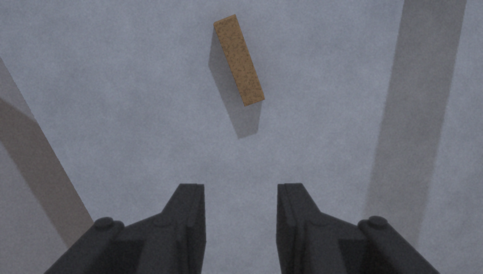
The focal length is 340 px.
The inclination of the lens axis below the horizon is 66°.
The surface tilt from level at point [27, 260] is 90°.
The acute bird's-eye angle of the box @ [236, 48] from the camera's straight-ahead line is 19°.
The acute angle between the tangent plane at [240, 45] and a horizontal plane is 0°.
